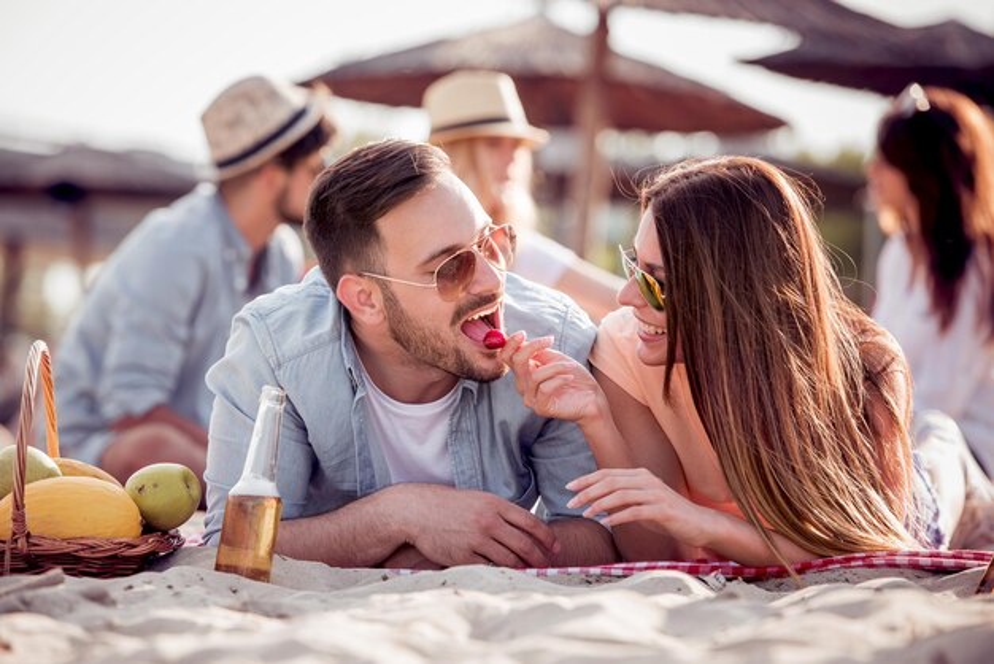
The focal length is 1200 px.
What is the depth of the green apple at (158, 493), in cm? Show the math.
Endpoints: (124, 489), (201, 489)
Real span ~ 20.2 cm
Span in the image = 201 - 124 = 77 px
Distance = focal length * real span / span in the image = 1200 * 20.2 / 77 = 314.8 cm
